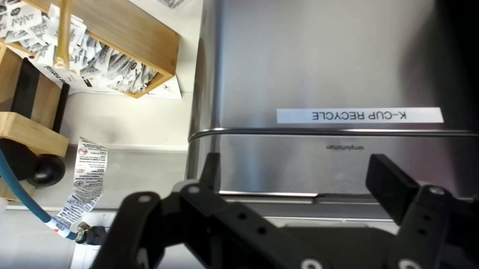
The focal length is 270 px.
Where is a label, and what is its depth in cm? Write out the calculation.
Location: (359, 115)
Edges: (276, 116), (442, 115)
Size in the image = √((442 - 276)² + (116 - 115)²) = 166 px
Real size ≈ 12.0 cm
Distance = focal length · real size / size in the image = 270 · 12.0 / 166 = 19.5 cm
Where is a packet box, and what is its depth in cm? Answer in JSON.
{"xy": [144, 33], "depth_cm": 30.5}
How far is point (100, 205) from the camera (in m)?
0.423
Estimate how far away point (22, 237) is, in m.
0.407
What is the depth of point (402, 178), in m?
0.127
